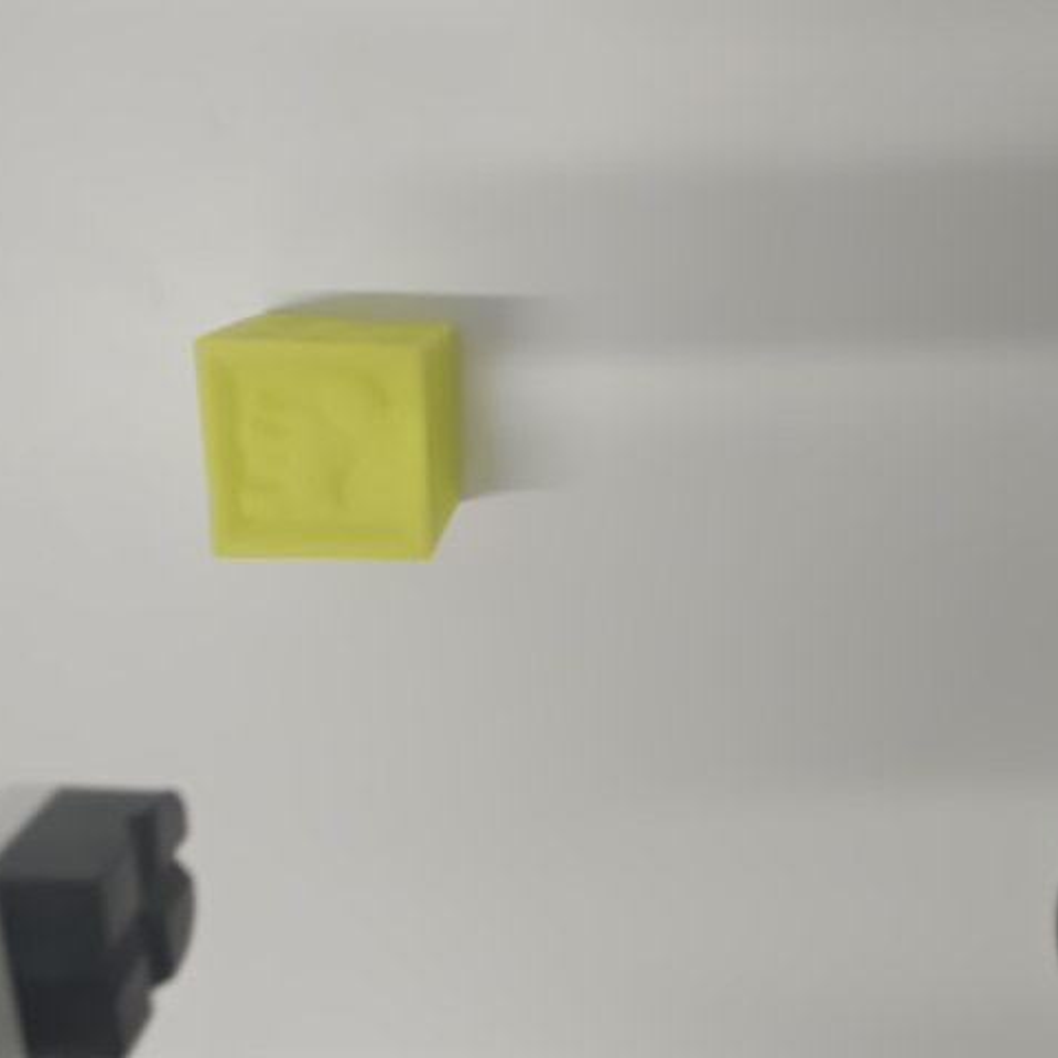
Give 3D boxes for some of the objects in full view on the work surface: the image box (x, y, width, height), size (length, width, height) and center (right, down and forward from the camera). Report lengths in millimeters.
yellow cube: [196, 313, 265, 245], [57, 55, 51], [-48, -27, 301] mm

